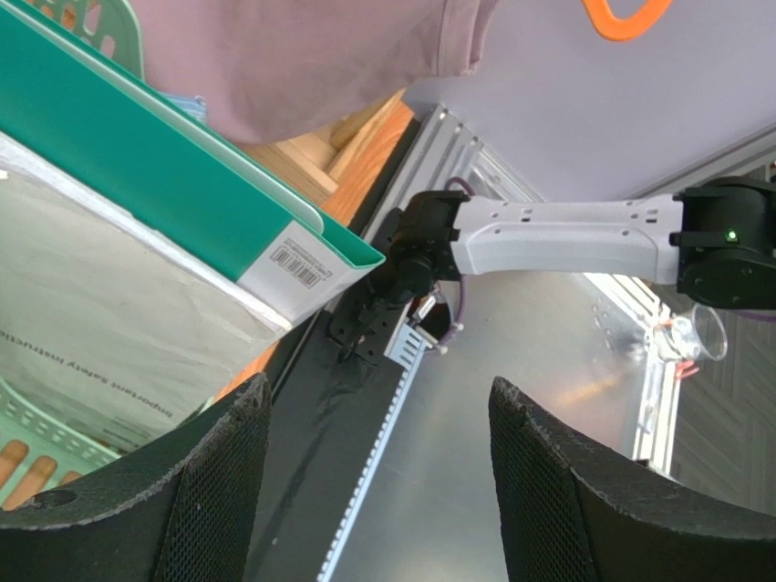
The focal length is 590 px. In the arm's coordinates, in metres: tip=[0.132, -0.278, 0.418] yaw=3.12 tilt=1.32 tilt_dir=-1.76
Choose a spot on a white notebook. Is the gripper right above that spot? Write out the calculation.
White notebook: at (115, 330)
Spot straight below the gripper: (109, 500)
Offset right in the picture ≈ -0.038 m
Offset up in the picture ≈ 0.082 m
Picture right, in the arm's axes = (cos(yaw), sin(yaw)) = (cos(3.12), sin(3.12)) = (-1.000, 0.022)
Picture up, in the arm's axes = (-sin(yaw), cos(yaw)) = (-0.022, -1.000)
Move = offset right × picture right + offset up × picture up = -0.038 × (-1.000, 0.022) + 0.082 × (-0.022, -1.000) = (0.036, -0.083) m
Goal = tip + move = (0.132, -0.278) + (0.036, -0.083) = (0.168, -0.361) m
Distance to move = √(0.036² + (-0.083)²) = 0.090 m
Lined up (within 0.02 m)? 0.090 ≥ 0.02, so no
